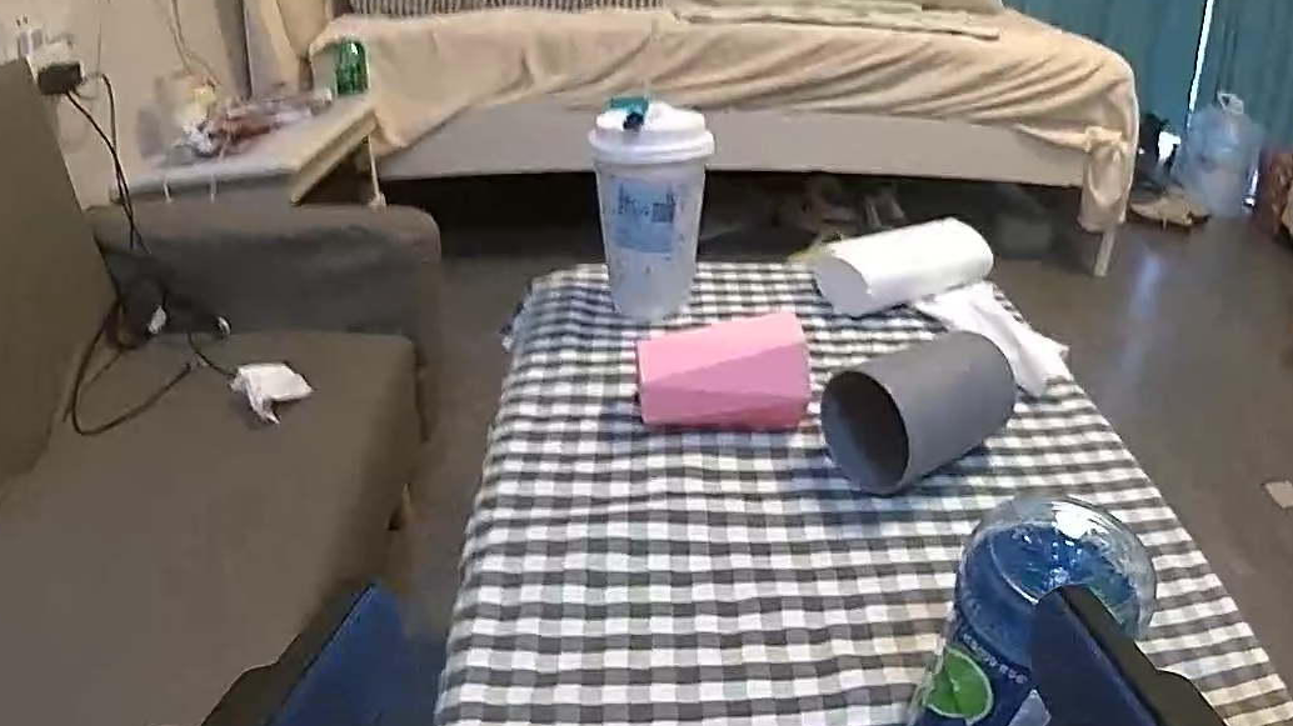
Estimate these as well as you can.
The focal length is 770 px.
In top-left-origin pixel coordinates, is the y of the grey cup minus the y of the white paper roll positive or negative?
positive
Should the operator aim the camera further left or right to push the grey cup out of the frame sooner?
left
Under the convention that brightness falls off with distance from the lens in a depth image, which object shows up more dimly, the white paper roll or the grey cup?
the white paper roll
Using a depth slice that isolates whichever of the grey cup and the white paper roll is nearer, would the slice exclude the white paper roll?
yes
